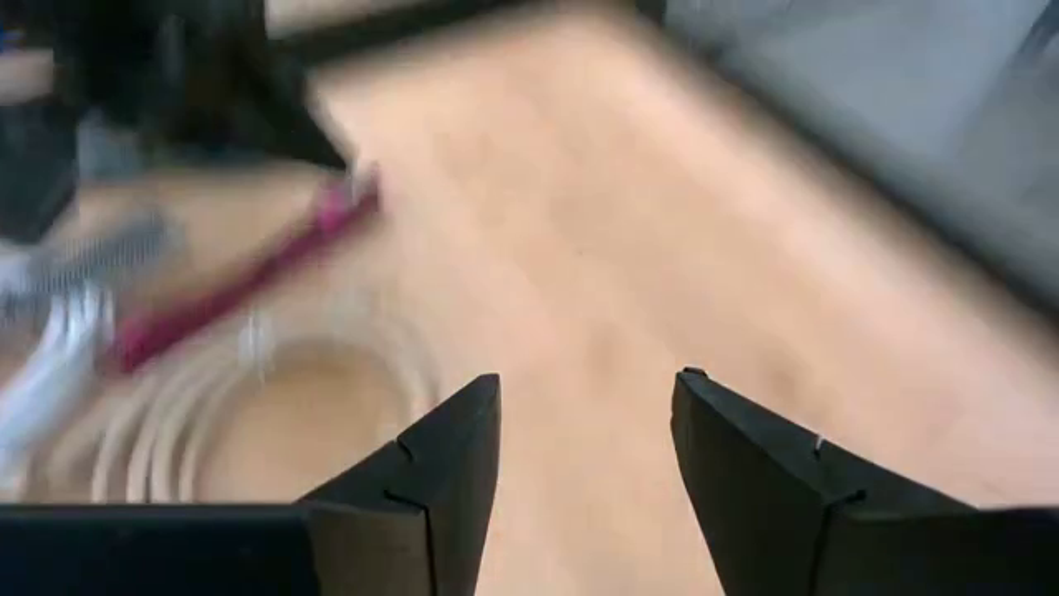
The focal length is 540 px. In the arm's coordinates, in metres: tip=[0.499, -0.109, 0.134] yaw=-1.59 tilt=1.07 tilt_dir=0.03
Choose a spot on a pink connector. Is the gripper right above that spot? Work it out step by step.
Pink connector: pixel (153, 331)
Spot straight below the gripper: (587, 563)
Offset right in the image ≈ -0.213 m
Offset up in the image ≈ 0.105 m
Image right, in the arm's axes = (cos(yaw), sin(yaw)) = (cos(-1.59), sin(-1.59)) = (-0.019, -1.000)
Image up, in the arm's axes = (-sin(yaw), cos(yaw)) = (1.000, -0.019)
Move = offset right × image right + offset up × image up = -0.213 × (-0.019, -1.000) + 0.105 × (1.000, -0.019) = (0.109, 0.211) m
Target = tip + move = (0.499, -0.109) + (0.109, 0.211) = (0.608, 0.102) m
Length of the move = √(0.109² + 0.211²) = 0.237 m
Lined up (within 0.02 m)? 0.237 ≥ 0.02, so no
